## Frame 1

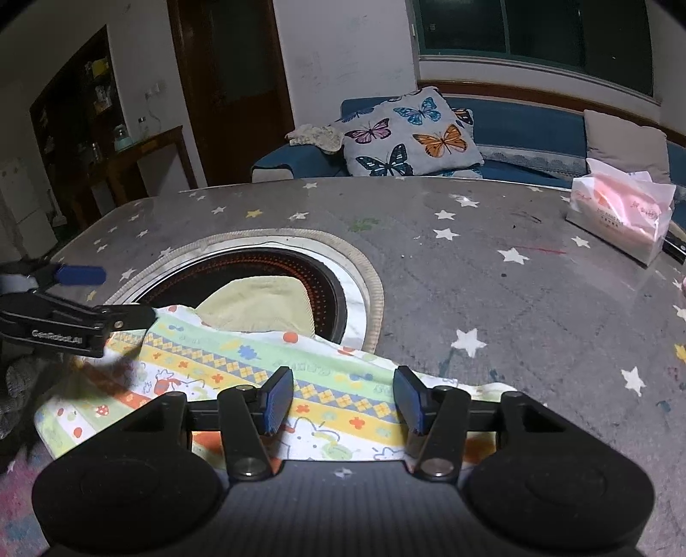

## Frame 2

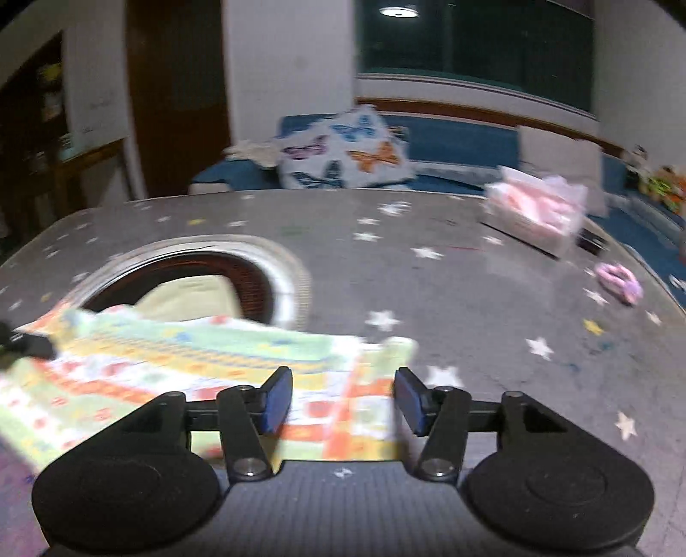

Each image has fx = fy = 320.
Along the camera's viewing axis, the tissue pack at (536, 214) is 320 mm out.
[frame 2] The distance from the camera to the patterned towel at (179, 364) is 184 mm.
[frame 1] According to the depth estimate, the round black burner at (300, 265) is 296 mm from the camera.
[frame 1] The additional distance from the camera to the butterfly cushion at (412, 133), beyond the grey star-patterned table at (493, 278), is 1018 mm.
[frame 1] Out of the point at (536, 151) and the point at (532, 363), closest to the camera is the point at (532, 363).
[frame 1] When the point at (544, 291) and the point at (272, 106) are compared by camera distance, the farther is the point at (272, 106).
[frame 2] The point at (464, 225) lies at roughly 386 mm from the camera.
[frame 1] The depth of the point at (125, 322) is 180 mm.
